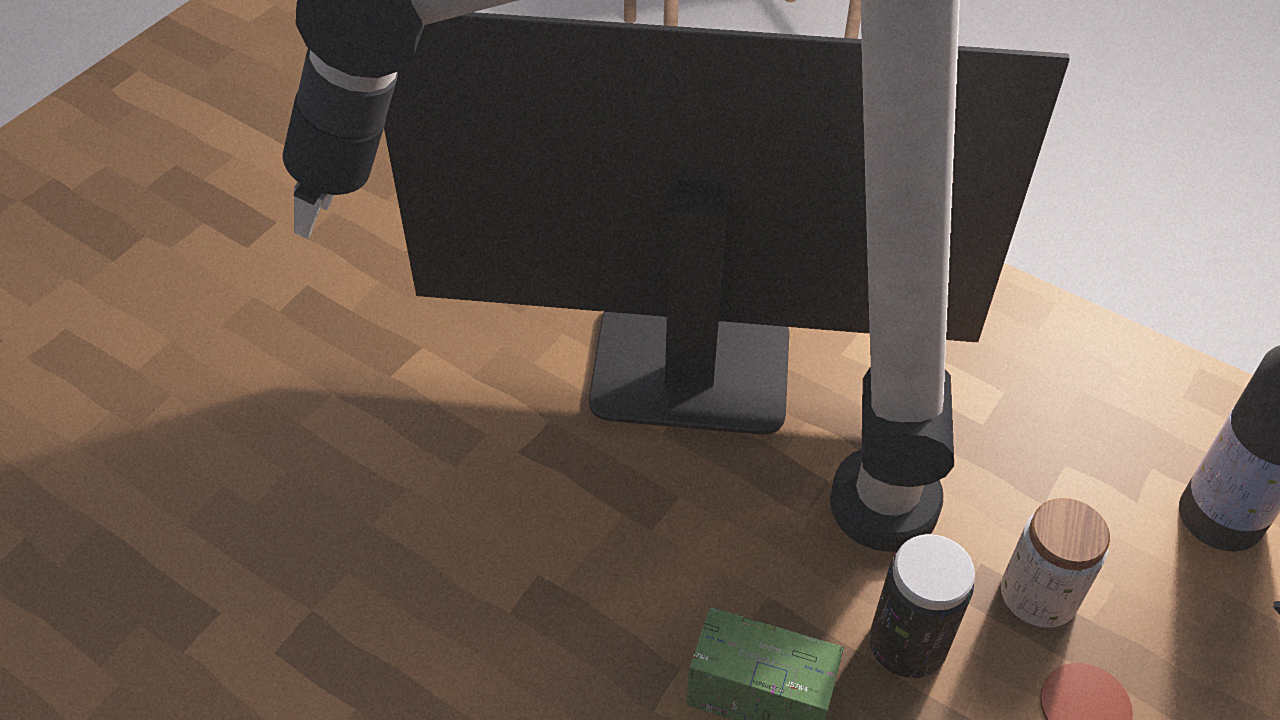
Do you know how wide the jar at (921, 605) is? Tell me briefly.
That'd be about 0.073 meters.
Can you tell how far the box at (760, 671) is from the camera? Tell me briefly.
1.185 meters, roughly.
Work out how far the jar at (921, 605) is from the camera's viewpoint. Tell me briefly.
Around 1.162 meters.
